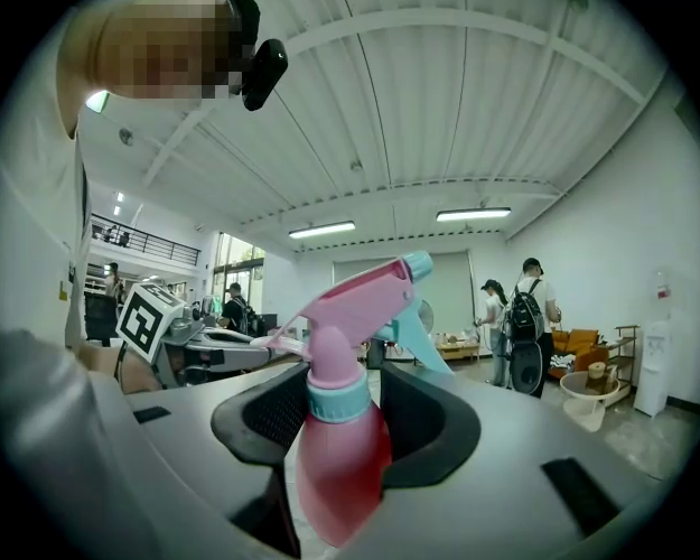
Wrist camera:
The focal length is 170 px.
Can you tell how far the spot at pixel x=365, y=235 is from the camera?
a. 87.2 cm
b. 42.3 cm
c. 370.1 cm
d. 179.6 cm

c.

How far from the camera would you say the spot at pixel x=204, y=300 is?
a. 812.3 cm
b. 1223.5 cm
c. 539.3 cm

c.

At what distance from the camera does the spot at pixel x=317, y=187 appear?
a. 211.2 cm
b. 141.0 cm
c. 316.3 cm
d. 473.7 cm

a.

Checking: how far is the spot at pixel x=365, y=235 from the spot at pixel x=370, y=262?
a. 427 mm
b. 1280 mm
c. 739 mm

c.

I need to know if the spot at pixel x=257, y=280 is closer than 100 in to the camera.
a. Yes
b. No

b.

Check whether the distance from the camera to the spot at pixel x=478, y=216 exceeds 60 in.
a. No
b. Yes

b.

